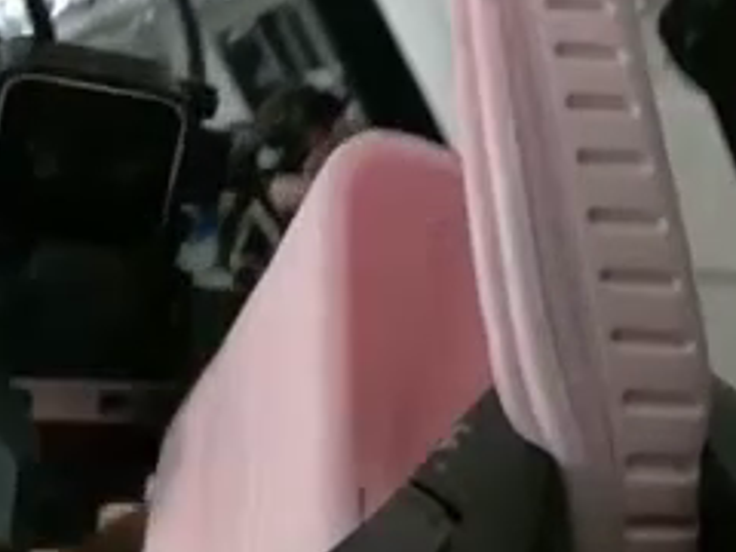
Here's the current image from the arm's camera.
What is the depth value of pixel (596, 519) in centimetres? 8.1 centimetres from the camera.
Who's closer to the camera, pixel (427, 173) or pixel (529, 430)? It looks like pixel (529, 430) is nearer.
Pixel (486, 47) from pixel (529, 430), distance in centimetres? They're about 4.0 centimetres apart.
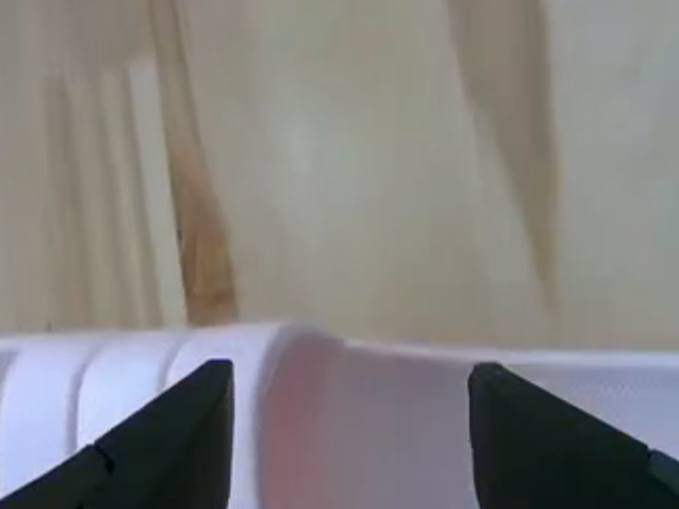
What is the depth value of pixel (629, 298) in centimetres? 19.6 centimetres from the camera.
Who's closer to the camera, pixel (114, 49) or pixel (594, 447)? It looks like pixel (594, 447) is nearer.
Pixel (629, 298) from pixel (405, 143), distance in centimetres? They're about 7.9 centimetres apart.
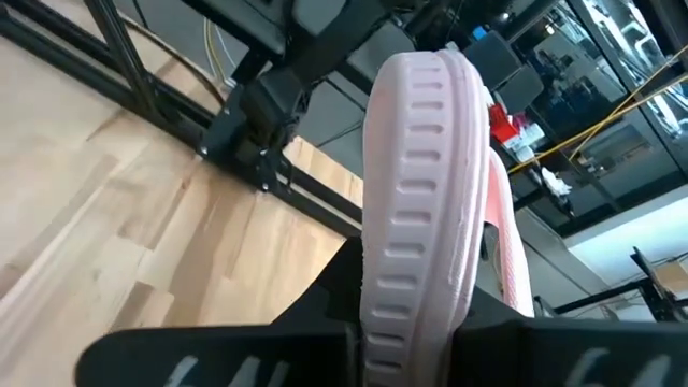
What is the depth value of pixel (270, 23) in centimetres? 77.9 centimetres from the camera.
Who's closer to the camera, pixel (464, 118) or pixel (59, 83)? It looks like pixel (464, 118) is nearer.
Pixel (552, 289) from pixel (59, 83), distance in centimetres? They're about 428.6 centimetres apart.
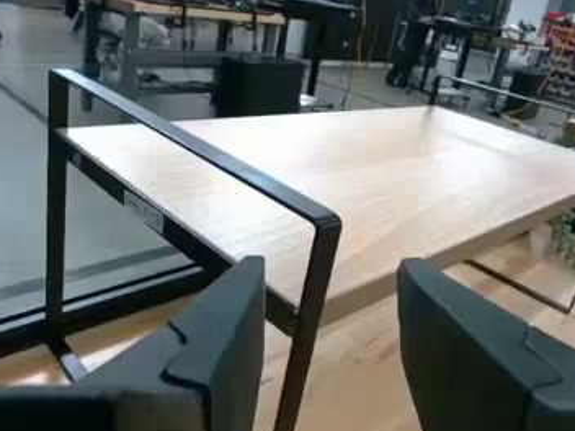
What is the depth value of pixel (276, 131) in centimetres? 37.1 centimetres from the camera.
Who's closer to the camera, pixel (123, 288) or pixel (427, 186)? It looks like pixel (427, 186) is nearer.
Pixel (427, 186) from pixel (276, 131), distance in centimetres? They're about 11.6 centimetres apart.
